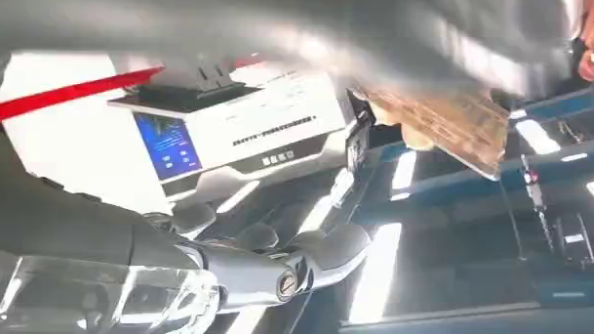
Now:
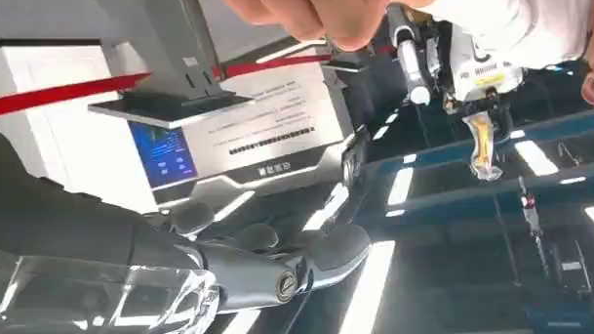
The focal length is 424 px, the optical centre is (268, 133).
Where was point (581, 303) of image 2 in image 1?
[585, 273]
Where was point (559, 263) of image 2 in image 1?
[562, 236]
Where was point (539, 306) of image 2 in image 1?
[545, 278]
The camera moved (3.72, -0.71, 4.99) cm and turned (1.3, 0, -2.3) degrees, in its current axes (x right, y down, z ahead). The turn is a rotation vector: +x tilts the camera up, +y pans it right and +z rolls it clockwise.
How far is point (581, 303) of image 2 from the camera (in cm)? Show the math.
Same point in image 1: (585, 273)
Lens distortion: small
Corrected for the turn = (585, 273) rotated by (-1.3, 0, 2.3) degrees = (581, 297)
Shift in y = 297 - 303 = -6 px, too small to triangulate
Depth by eye ~ 167.2 cm
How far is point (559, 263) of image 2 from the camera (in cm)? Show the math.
Same point in image 1: (562, 236)
Lens distortion: small
Corrected for the turn = (562, 236) rotated by (-1.3, 0, 2.3) degrees = (559, 258)
Shift in y = 258 - 263 = -5 px, too small to triangulate
Depth by eye ~ 173.3 cm
